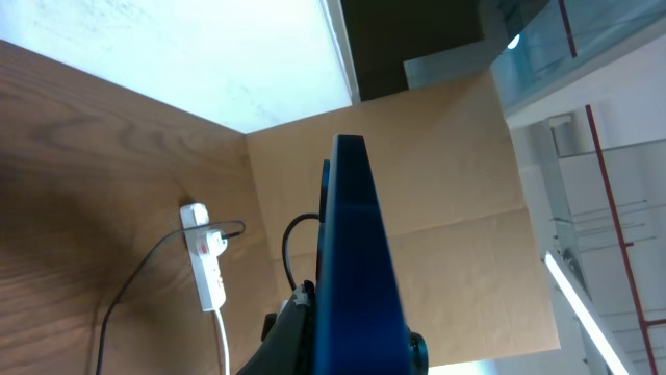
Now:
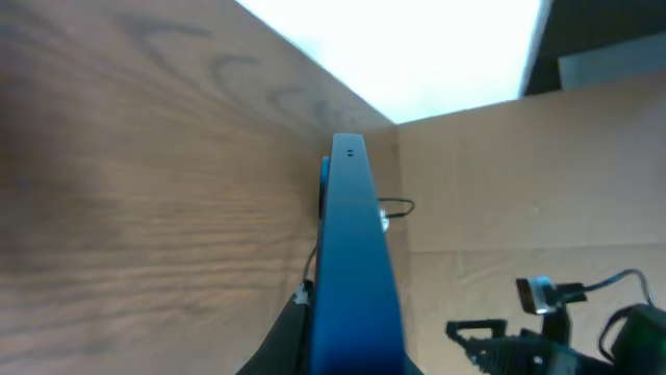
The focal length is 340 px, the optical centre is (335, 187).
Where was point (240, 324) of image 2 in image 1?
out of view
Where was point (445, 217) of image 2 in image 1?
[302, 221]
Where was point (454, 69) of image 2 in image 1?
[279, 84]
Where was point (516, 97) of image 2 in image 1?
[351, 104]
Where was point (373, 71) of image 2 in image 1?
[193, 89]
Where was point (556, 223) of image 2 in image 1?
[394, 215]
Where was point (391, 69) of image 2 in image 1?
[213, 86]
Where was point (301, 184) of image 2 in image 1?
[101, 225]
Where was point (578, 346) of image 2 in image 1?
[420, 318]
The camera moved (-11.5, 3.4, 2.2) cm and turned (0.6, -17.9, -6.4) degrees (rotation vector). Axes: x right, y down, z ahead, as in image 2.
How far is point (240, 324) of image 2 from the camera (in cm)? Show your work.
Same point in image 1: out of view, so can't triangulate
Depth by eye: about 35.6 cm
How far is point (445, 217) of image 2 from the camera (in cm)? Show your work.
Same point in image 1: (302, 221)
Lens distortion: small
Corrected for the turn = (302, 221) rotated by (-0.6, 17.9, 6.4) degrees = (405, 227)
Parallax in x = 405 - 445 = -40 px
Pixels from centre = 405 - 335 = 70 px
Depth = (focal length * move right - pixels from centre * move ahead) / parallax = (340 * (-11.5) - 70 * 2.2) / (-40) = (-3910 - 154) / (-40) = -4064 / (-40) = 101.6 cm
